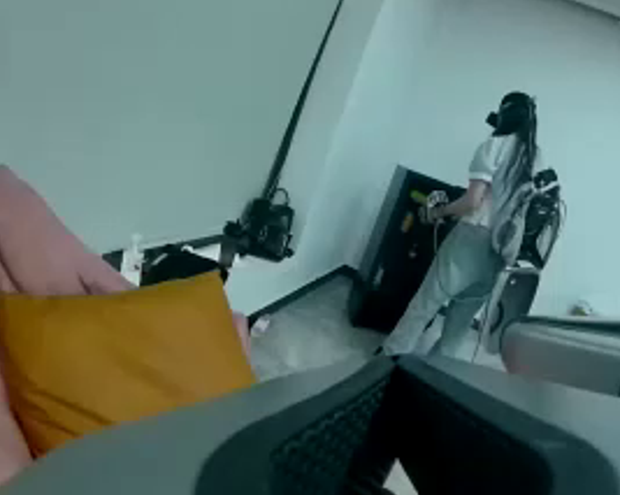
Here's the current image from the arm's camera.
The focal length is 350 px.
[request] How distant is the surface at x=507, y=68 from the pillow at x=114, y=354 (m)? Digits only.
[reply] 2.52
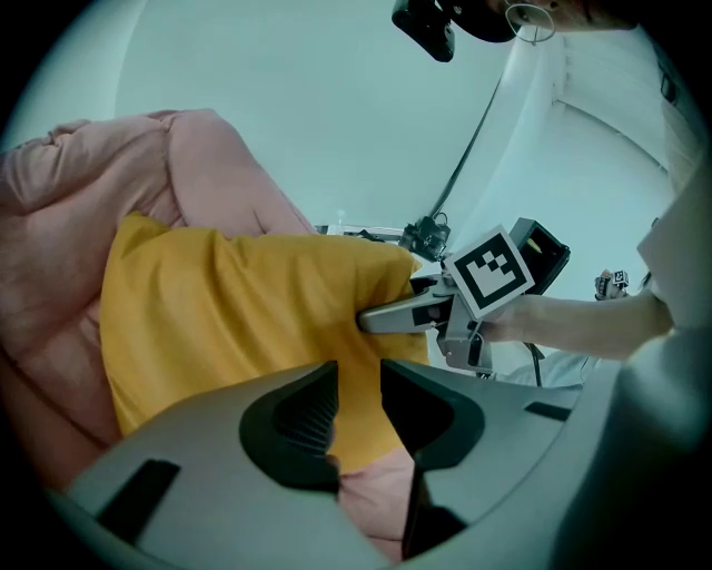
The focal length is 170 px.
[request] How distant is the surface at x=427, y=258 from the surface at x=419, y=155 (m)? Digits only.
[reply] 0.66
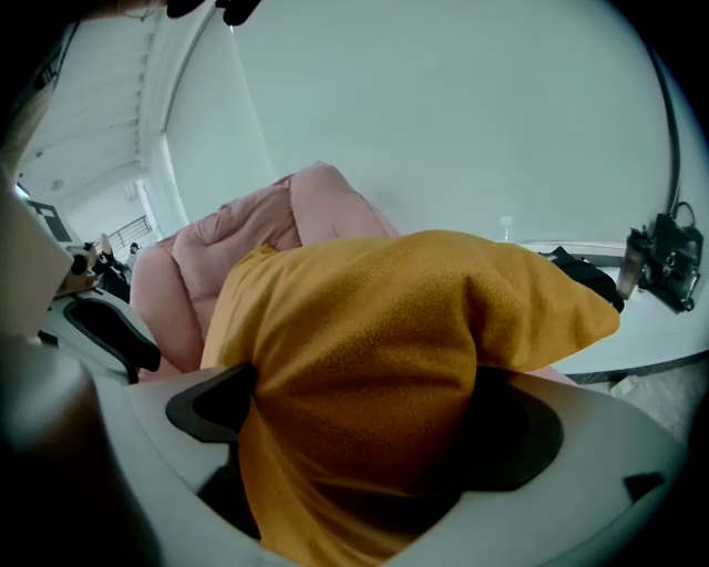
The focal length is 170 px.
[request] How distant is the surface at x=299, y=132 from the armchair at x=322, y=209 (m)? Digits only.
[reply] 0.46
